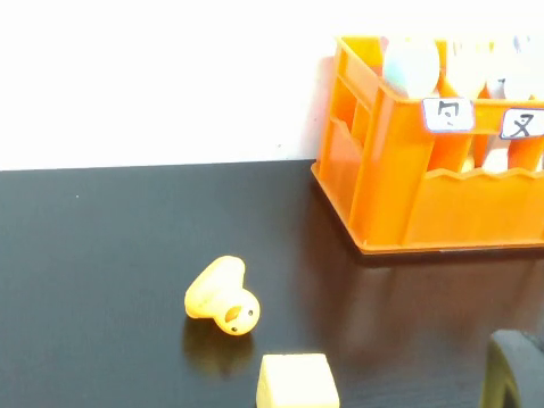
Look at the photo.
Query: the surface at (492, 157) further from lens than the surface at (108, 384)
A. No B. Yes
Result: B. Yes
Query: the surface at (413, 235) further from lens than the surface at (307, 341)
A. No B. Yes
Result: B. Yes
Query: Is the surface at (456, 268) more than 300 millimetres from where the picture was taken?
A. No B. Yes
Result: B. Yes
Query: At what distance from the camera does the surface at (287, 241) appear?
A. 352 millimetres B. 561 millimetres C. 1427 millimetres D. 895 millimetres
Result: B. 561 millimetres
